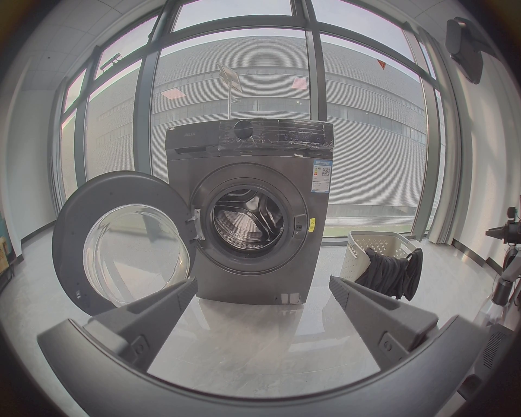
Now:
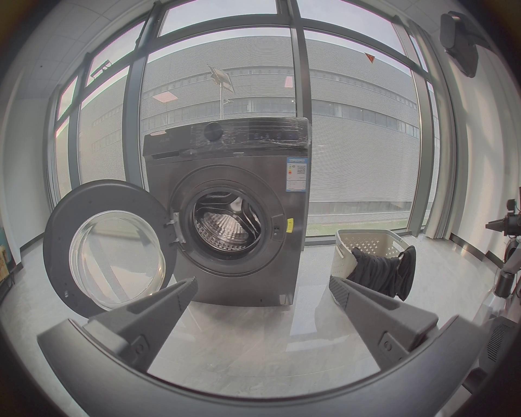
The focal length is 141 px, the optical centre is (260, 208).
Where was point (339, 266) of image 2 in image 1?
[351, 265]
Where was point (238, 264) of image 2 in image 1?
[257, 262]
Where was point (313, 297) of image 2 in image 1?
[324, 296]
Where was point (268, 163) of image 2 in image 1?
[295, 164]
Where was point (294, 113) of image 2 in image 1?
[305, 114]
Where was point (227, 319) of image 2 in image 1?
[241, 317]
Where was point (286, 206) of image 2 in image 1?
[309, 206]
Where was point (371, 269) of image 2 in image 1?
[383, 269]
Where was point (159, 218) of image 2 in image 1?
[182, 214]
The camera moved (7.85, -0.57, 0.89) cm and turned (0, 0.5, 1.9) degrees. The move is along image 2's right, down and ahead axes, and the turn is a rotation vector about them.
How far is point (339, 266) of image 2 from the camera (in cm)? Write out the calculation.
Match in image 1: (351, 265)
Lens distortion: too large to triangulate
Depth by eye ~ 60.0 cm
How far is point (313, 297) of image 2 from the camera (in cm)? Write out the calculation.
Match in image 1: (324, 296)
Lens distortion: too large to triangulate
Depth by eye ~ 67.1 cm
